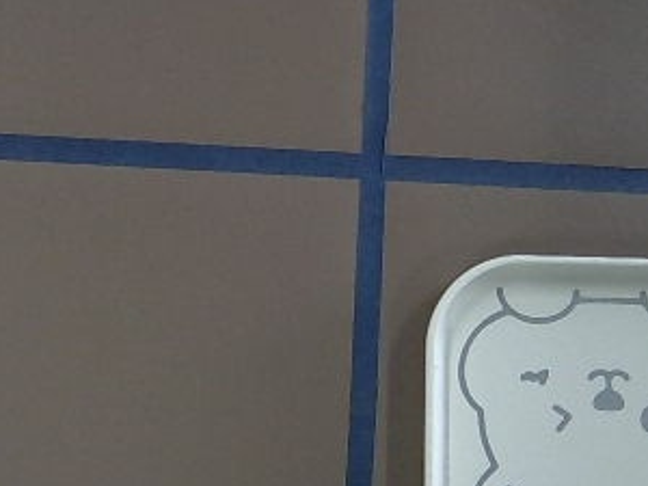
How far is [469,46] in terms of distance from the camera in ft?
1.294

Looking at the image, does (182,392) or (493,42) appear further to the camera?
(493,42)

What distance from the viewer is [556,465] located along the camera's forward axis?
383mm

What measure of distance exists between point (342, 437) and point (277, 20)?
160 millimetres

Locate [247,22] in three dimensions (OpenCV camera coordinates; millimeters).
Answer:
(-29, -84, 385)

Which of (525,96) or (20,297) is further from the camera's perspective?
(525,96)

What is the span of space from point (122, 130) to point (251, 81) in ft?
0.172

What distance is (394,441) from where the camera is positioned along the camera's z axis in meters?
0.378

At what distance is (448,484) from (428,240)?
92 mm

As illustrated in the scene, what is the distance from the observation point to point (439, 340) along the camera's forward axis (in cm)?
37.6

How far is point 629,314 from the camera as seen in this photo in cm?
39.1

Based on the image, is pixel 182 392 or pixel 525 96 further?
pixel 525 96

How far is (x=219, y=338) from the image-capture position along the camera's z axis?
373 mm

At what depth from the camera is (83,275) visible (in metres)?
0.369

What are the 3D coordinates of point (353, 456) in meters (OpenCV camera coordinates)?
(0.011, 0.080, 0.375)

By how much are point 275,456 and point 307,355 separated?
0.040m

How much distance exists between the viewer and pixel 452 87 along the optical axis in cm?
39.2

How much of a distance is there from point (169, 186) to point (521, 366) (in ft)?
0.487

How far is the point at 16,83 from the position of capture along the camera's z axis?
372mm

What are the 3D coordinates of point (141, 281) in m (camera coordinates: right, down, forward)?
(-0.068, 0.014, 0.372)

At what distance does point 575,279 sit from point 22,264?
0.208 m
